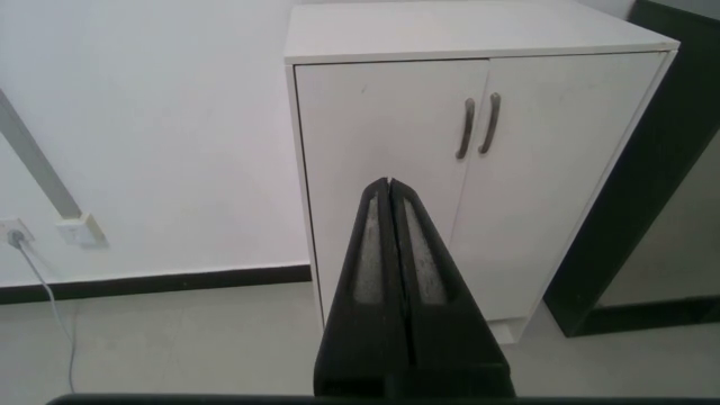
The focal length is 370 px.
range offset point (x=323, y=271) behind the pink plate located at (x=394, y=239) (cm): Pink plate not found.
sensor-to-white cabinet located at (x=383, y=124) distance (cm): 48.4
